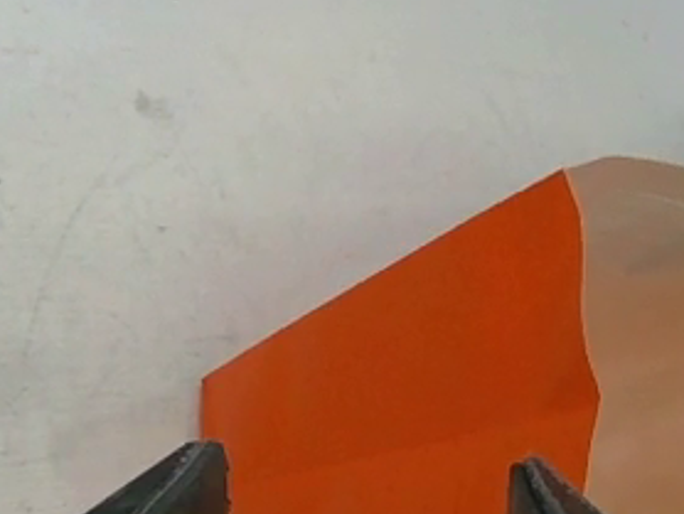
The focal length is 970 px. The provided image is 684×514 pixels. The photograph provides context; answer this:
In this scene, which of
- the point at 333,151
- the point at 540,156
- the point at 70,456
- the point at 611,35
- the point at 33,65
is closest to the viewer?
the point at 70,456

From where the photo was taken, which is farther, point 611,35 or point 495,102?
point 611,35

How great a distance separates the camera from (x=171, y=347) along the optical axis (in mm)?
457

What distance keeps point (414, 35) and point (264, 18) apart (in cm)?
9.5

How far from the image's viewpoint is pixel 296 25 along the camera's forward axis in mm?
559

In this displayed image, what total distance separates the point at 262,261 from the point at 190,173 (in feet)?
0.186

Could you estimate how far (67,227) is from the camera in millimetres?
459

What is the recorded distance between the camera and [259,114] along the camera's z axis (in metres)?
0.526

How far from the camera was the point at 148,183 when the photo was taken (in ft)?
1.590

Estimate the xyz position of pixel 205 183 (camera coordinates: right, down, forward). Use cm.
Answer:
(-6.8, -3.6, 49.7)

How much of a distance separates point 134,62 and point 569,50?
0.291 meters

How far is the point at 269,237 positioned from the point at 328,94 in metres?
0.099

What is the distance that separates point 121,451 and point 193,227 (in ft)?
0.386

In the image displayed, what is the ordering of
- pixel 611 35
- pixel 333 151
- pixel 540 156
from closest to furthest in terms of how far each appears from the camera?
pixel 333 151 → pixel 540 156 → pixel 611 35

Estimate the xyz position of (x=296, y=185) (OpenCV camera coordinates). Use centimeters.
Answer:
(-2.3, -3.7, 51.9)

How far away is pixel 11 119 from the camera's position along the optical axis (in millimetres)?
468

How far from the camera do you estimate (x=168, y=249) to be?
1.559 feet

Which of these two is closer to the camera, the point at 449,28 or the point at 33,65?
the point at 33,65

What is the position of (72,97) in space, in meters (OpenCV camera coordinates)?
(-0.130, -0.076, 0.486)

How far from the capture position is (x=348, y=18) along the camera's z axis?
57.7 cm

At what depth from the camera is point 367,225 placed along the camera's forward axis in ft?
1.733

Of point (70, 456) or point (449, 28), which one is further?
point (449, 28)

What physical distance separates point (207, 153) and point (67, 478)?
17.9 cm
